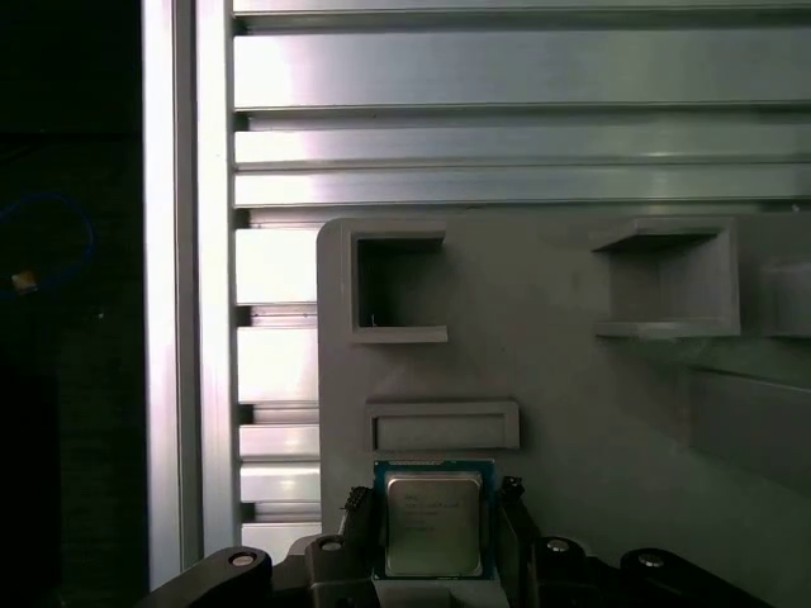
Jaw opening for the low raised bar at pixel 444,427?
=> approximately 18mm
How far into the scene is the cpu at pixel 434,525, counting from the camera?
=> approximately 152mm
What's the overall length of the low raised bar at pixel 444,427?
=> approximately 55mm
